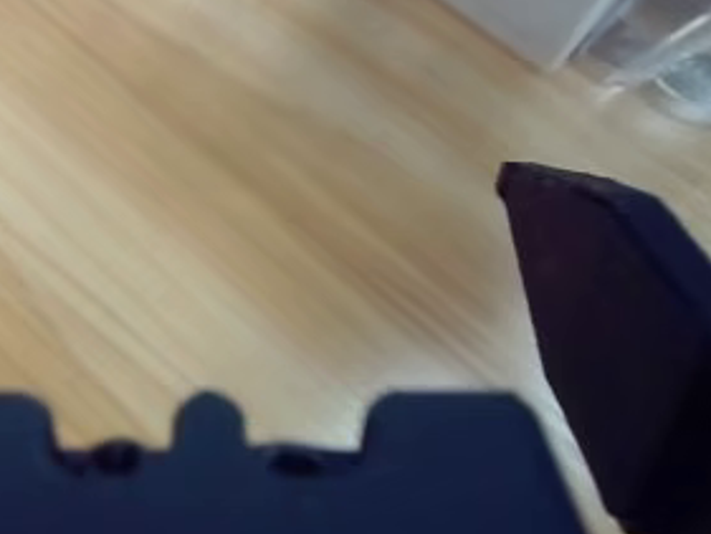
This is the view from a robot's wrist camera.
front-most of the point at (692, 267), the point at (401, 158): the point at (692, 267)
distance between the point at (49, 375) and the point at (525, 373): 18.8 centimeters
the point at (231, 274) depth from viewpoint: 29.0 centimeters
